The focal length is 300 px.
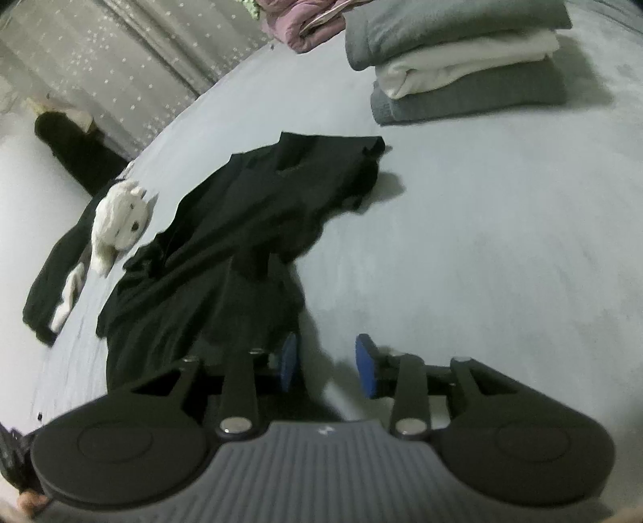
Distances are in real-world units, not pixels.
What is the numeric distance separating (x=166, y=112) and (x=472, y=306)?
2.573 meters

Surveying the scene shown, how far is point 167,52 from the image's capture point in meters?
1.549

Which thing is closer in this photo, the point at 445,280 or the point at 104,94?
the point at 445,280

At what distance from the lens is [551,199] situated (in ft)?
0.500

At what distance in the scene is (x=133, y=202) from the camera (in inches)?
21.62

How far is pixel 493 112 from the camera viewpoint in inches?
8.41

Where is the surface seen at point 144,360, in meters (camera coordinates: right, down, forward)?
(-0.213, 0.110, 0.296)

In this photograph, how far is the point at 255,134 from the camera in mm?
455

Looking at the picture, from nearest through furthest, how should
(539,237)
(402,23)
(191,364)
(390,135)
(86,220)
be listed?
1. (191,364)
2. (539,237)
3. (402,23)
4. (390,135)
5. (86,220)

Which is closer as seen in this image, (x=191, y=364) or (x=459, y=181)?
(x=191, y=364)

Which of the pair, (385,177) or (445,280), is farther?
(385,177)

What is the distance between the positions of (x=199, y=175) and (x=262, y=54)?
798mm

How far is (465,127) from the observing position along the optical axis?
22.3 centimetres

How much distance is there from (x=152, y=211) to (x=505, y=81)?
668 mm

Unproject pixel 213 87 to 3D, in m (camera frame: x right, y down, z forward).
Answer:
(-0.487, -0.794, 1.081)

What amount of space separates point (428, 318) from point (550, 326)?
73 millimetres

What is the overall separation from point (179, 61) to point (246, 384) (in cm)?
244.5

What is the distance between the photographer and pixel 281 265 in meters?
0.235

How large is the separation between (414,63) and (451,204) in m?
0.128

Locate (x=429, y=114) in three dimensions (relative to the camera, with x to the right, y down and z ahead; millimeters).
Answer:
(100, -145, 245)

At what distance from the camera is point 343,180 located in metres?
0.235

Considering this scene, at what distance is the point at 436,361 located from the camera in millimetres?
151

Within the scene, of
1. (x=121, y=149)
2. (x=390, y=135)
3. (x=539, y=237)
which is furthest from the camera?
(x=121, y=149)
